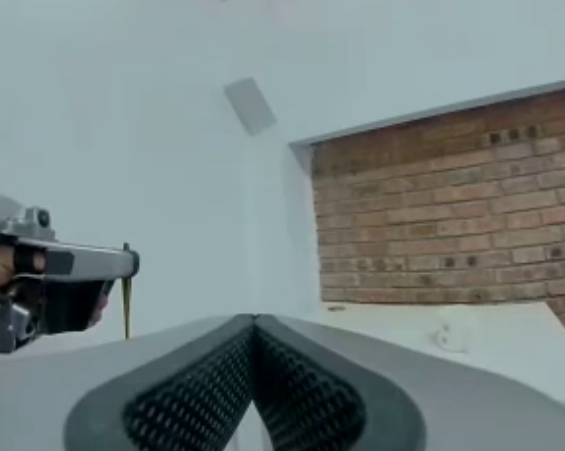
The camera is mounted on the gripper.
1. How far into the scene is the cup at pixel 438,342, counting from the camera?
Approximately 67.3 cm
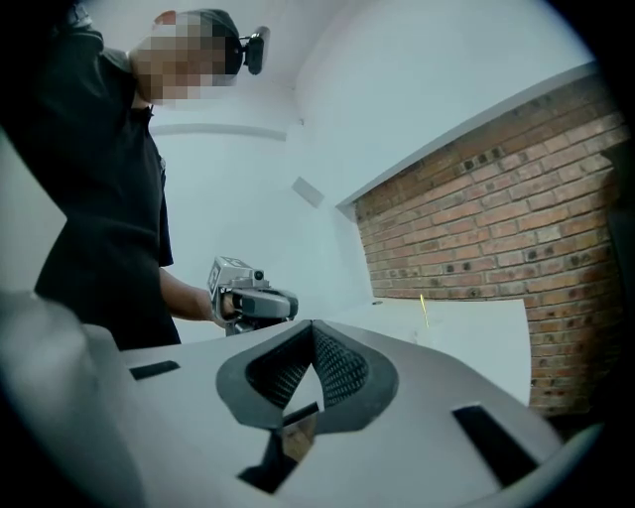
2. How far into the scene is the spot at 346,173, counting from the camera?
Approximately 84.3 cm
